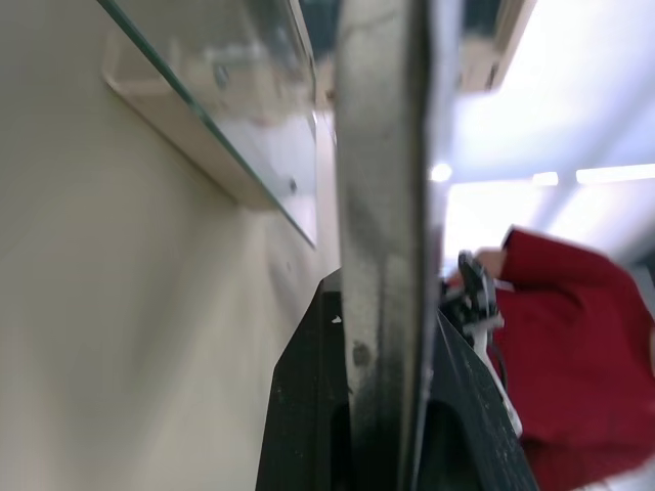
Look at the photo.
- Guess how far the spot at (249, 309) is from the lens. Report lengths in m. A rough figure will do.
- 0.25 m.
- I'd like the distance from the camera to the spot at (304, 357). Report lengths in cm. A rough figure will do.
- 7 cm.
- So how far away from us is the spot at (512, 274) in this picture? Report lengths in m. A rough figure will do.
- 0.90 m.
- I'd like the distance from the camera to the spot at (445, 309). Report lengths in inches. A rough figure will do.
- 12 in.
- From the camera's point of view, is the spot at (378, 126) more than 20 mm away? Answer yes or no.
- Yes.
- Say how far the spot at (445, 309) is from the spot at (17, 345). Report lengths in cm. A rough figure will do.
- 27 cm.
